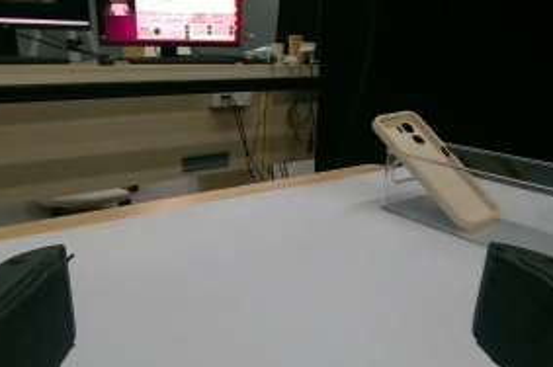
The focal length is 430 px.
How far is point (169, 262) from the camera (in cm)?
38.6
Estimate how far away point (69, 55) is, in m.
1.589
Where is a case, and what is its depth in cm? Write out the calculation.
Location: (438, 166)
Edges: (385, 115), (483, 223)
Size in pixels = √((483 - 385)² + (223 - 115)²) = 146 px
Real size ≈ 17.1 cm
Depth = focal length × real size / size in pixels = 430 × 17.1 / 146 = 50.4 cm
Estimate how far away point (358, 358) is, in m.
0.265
